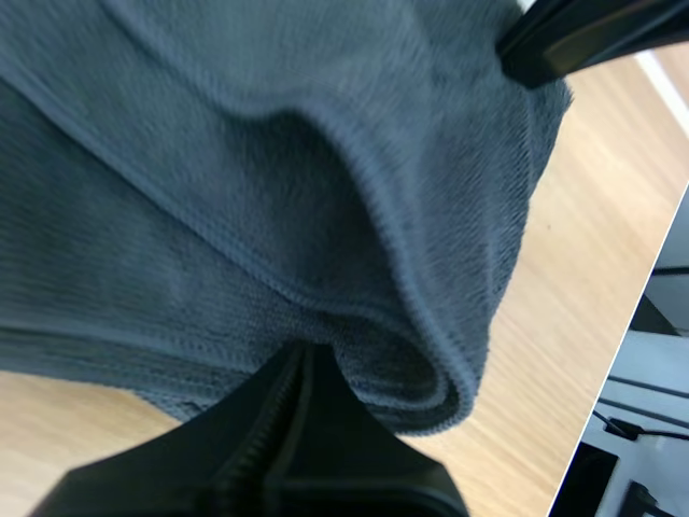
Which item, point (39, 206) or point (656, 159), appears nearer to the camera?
point (39, 206)

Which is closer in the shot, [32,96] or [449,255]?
[32,96]

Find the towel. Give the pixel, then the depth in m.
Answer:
(270, 194), 0.128 m

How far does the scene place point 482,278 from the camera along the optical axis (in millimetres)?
137

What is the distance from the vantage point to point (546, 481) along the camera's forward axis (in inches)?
7.37

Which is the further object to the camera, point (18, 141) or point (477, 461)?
point (477, 461)

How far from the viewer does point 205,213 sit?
0.394 ft

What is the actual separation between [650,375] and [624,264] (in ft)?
1.647

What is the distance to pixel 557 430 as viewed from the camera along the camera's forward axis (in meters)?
0.191

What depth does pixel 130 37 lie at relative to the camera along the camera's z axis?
0.372ft

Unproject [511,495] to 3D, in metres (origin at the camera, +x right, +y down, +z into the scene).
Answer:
(0.069, 0.103, 0.178)

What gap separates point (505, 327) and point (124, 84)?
0.537 ft

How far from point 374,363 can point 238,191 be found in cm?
6.7

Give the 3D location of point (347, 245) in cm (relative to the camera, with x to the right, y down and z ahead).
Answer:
(-0.2, -0.4, 13.1)

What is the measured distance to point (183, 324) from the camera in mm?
117

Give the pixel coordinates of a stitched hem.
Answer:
[398, 248]

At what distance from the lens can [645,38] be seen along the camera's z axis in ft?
0.438

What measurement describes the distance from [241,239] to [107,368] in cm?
4.9

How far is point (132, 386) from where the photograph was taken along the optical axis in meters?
0.110
